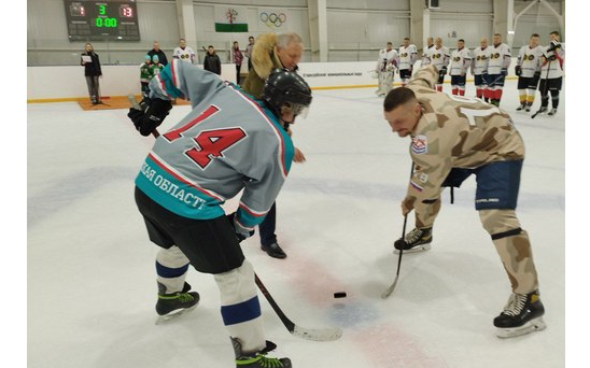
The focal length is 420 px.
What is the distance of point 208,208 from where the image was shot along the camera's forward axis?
155cm

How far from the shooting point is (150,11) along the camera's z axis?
47.8ft

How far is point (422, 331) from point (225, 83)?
4.65ft

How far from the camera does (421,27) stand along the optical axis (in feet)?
59.2

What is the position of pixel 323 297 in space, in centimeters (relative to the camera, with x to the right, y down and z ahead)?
(15, 61, 229)

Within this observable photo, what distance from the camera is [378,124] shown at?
277 inches

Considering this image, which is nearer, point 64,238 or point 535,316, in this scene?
point 535,316

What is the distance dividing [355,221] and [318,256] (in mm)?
637

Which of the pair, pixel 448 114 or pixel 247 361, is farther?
pixel 448 114

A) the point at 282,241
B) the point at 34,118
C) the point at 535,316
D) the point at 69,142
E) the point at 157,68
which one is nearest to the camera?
the point at 535,316

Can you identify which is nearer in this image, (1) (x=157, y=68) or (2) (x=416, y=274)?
(2) (x=416, y=274)

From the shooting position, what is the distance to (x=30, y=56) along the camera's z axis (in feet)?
37.6

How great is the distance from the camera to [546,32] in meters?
20.7

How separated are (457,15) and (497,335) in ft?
67.1

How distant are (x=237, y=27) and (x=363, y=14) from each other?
556cm

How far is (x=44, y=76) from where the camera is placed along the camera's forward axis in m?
10.4

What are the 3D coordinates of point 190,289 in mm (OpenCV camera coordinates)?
(-559, 564, 2258)

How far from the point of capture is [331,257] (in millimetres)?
2725

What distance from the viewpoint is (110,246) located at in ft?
9.44

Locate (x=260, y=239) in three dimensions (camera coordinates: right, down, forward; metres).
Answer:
(-0.24, 0.38, 2.91)

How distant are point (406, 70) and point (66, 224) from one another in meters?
10.6

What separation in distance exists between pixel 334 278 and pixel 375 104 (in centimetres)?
740

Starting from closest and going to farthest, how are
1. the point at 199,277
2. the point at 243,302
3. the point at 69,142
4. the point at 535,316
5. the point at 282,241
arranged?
1. the point at 243,302
2. the point at 535,316
3. the point at 199,277
4. the point at 282,241
5. the point at 69,142
